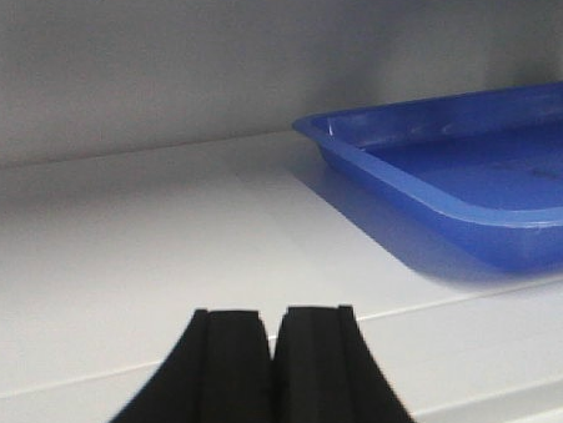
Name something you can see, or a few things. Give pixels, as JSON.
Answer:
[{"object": "tray", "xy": [448, 189]}]

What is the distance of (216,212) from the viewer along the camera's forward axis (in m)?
0.36

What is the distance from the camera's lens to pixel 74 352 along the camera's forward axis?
9.05 inches

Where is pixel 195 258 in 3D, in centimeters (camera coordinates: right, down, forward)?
(-4.2, 2.3, 30.3)

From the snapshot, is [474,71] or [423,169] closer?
[423,169]

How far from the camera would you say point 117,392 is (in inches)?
8.05

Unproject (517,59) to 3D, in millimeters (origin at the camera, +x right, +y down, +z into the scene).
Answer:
(239, -155, 627)

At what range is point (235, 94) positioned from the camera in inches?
21.98

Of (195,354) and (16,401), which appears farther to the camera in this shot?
(16,401)

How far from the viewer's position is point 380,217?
0.33 m

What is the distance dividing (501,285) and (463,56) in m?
0.41

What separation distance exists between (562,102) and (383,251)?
0.30 meters

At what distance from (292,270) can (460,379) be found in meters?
0.10

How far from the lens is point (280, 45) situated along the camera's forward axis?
0.56 meters

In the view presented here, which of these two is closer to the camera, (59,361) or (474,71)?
(59,361)

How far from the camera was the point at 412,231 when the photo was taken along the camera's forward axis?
309 millimetres

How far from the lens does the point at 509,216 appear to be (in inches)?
9.43

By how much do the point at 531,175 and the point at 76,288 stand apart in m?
0.27
